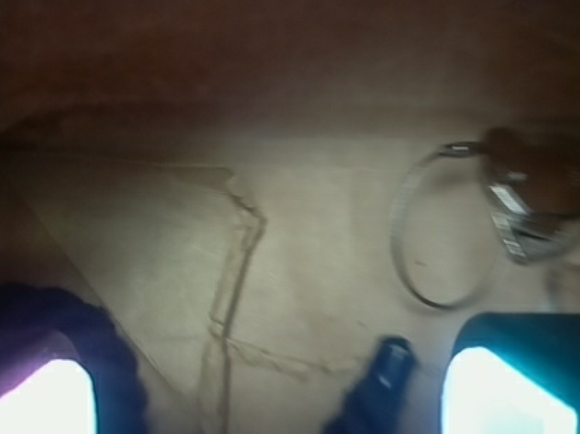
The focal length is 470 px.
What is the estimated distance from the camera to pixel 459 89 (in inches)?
5.89

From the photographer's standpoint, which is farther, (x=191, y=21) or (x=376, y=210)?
(x=376, y=210)

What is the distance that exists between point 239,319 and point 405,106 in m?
0.09

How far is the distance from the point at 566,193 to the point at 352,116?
0.07 m

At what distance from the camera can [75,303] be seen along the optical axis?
139 mm

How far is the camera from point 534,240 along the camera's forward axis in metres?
0.15

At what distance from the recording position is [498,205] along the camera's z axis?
155 millimetres

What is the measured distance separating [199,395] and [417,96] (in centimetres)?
11.5

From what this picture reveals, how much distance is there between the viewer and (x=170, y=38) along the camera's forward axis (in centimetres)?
12.8

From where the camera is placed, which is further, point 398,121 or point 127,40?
point 398,121

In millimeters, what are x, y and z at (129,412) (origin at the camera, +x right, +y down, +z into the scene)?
(-47, 57, 132)

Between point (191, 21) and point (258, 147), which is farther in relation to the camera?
point (258, 147)

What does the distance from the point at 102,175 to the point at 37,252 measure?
1.30 inches

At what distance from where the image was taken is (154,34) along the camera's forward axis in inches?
4.89

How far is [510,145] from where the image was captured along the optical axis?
6.08 inches

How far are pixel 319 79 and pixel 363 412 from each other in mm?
100

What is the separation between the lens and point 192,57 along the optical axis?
137mm

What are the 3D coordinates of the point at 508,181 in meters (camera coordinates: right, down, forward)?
(0.071, -0.012, 0.154)

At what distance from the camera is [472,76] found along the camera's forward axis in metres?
0.15

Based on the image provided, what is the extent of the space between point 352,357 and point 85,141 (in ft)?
0.37

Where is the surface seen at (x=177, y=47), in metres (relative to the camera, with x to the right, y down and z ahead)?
(-0.033, -0.050, 0.132)
